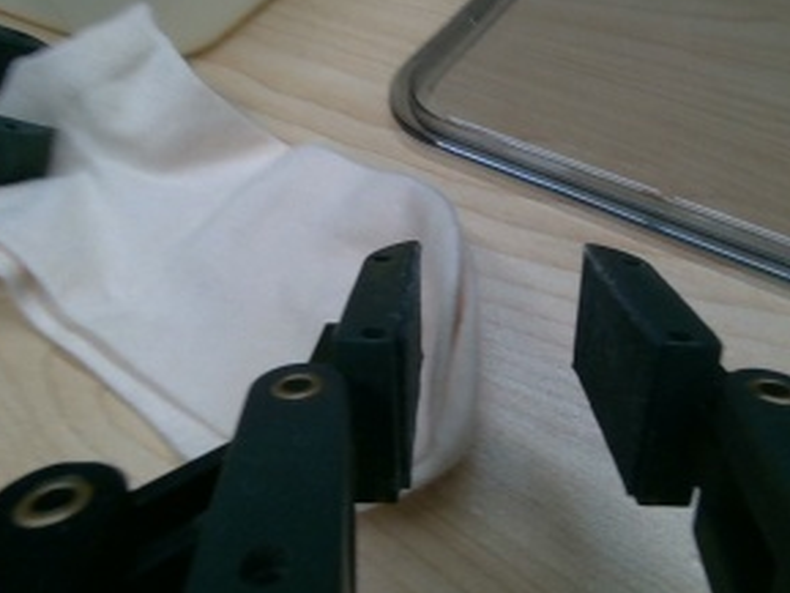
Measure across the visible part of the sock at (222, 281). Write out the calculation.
Actual size ≈ 8.6 cm
Edges: (137, 409), (314, 146)
Size in the image = √((314 − 137)² + (409 − 146)²) = 317 px
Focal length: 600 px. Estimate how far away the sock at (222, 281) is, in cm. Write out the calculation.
Distance from the camera = focal length × actual size / size in the image = 600 × 8.6 / 317 = 16.3 cm
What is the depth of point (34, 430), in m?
0.14
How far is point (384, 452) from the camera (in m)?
0.07
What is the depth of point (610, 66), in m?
0.20
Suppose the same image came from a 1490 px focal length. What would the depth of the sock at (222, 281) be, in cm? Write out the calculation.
Distance from the camera = focal length × actual size / size in the image = 1490 × 8.6 / 317 = 40.4 cm
